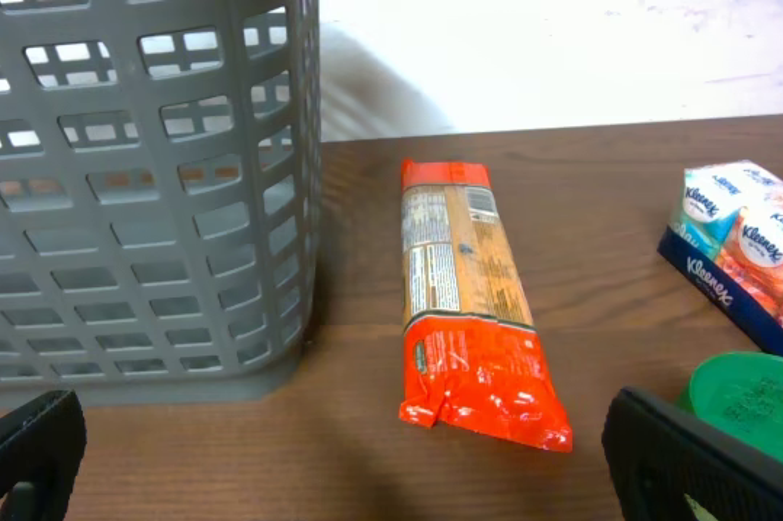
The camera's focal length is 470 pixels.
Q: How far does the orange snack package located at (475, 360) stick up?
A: roughly 3.8 cm
